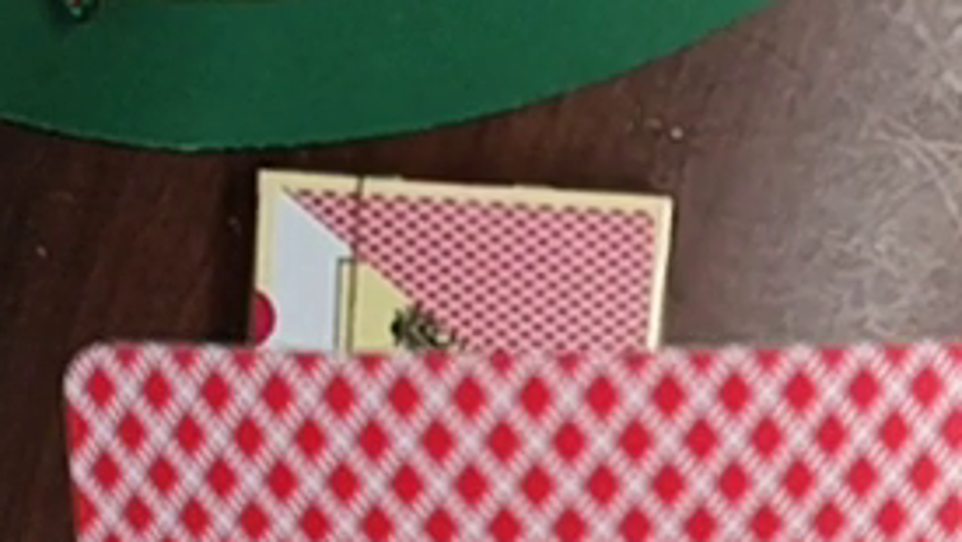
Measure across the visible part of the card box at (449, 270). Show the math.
True span ≈ 8.9 cm
Edges: (256, 259), (661, 283)
Span in the image = sqrt((661 - 256)^2 + (283 - 259)^2) = 406 px
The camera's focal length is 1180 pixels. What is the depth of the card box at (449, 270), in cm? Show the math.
Depth = focal length * true span / span in the image = 1180 * 8.9 / 406 = 25.9 cm
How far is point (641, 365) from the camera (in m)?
0.067
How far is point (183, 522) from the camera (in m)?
0.067
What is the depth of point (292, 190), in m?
0.251
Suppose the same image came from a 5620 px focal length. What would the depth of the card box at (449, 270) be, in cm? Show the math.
Depth = focal length * true span / span in the image = 5620 * 8.9 / 406 = 123.2 cm
